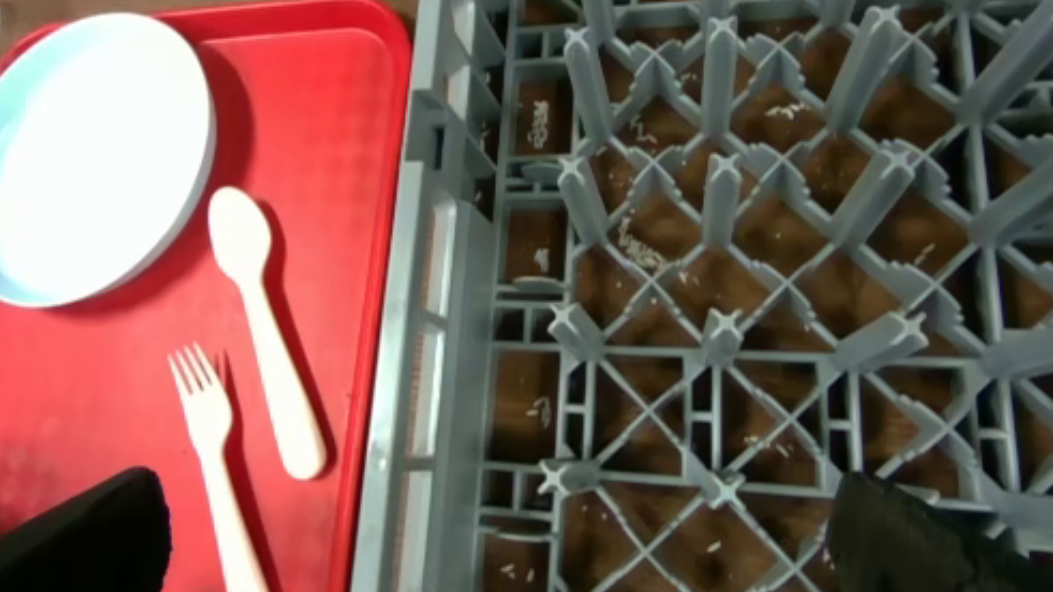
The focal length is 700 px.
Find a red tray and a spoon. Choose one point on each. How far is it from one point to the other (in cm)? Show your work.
Red tray: at (31, 404), depth ≈ 38.4 cm
Spoon: at (241, 237), depth ≈ 36.9 cm
Difference in the image plane ≈ 15.5 cm
Depth difference = 38.4 - 36.9 = 1.5 cm
Distance = √(difference in the image plane² + depth difference²) = √(15.5² + 1.5²) = 15.6 cm
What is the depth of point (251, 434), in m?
0.346
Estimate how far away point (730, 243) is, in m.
0.298
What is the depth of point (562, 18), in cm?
35.9
